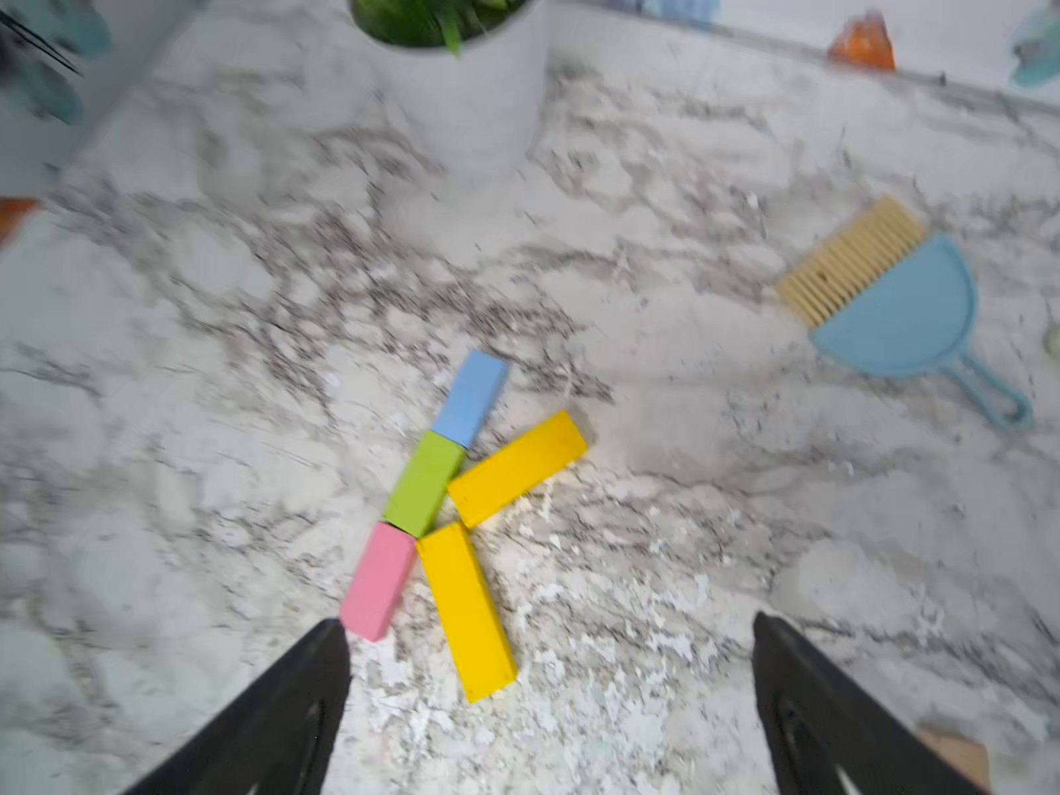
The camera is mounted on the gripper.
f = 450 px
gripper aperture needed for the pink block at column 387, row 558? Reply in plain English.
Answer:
It measures about 31 millimeters.
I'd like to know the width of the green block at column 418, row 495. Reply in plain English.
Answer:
Best guess: 31 millimeters.
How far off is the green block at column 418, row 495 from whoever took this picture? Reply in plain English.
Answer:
Its depth is about 287 millimeters.
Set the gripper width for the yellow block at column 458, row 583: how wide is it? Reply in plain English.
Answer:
roughly 33 millimeters
